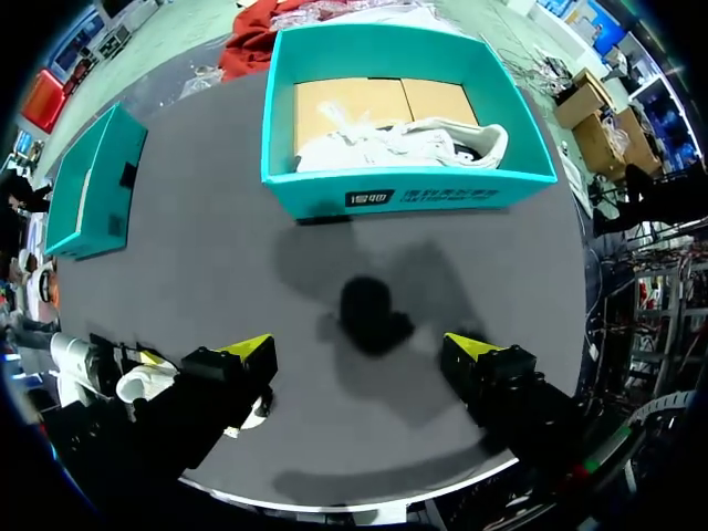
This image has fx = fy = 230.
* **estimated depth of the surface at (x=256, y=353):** 3 in
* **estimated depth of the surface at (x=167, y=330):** 12 in
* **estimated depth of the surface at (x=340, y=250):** 13 in
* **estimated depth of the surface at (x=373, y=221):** 14 in
